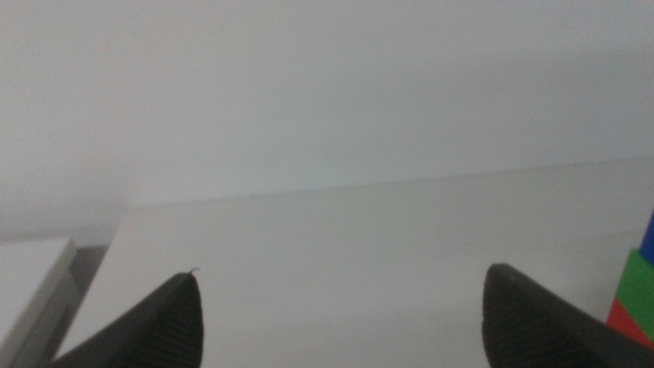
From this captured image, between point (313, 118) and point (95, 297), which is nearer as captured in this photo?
point (95, 297)

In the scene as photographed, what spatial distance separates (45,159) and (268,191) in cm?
28.3

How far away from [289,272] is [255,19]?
0.29 metres

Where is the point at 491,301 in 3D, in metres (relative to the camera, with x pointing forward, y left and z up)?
(0.113, -0.039, -0.028)

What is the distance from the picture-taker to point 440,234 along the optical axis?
54.8cm

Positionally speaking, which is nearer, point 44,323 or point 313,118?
point 44,323

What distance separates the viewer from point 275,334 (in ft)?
1.40

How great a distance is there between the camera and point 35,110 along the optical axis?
1.822ft

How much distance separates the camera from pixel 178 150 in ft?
1.99

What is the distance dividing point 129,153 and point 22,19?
0.18m

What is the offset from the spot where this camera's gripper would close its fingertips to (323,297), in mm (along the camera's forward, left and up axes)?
(346, 12, -84)

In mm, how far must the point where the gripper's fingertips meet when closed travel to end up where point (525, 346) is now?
43

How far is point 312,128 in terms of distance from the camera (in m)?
0.61

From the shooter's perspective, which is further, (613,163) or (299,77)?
(613,163)

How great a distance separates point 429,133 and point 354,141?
10.6 cm

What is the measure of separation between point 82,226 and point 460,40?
0.56 m

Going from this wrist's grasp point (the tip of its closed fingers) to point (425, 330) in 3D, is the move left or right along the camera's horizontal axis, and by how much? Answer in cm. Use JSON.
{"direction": "right", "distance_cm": 8.1}

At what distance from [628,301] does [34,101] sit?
64.1 cm

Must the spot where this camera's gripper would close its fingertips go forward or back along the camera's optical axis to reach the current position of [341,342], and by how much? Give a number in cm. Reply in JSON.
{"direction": "forward", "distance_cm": 29.5}

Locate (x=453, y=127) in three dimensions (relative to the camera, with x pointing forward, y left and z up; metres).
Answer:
(0.641, -0.168, 0.082)

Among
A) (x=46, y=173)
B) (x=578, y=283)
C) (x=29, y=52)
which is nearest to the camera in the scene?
(x=578, y=283)

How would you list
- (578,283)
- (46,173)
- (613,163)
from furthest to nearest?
1. (613,163)
2. (46,173)
3. (578,283)

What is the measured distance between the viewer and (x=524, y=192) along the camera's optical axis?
0.62 m

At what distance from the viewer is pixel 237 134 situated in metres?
0.60

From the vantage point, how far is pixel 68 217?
0.63 m

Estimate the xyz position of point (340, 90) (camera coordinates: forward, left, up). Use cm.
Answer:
(59.4, -1.1, 12.3)

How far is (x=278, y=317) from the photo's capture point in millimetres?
445
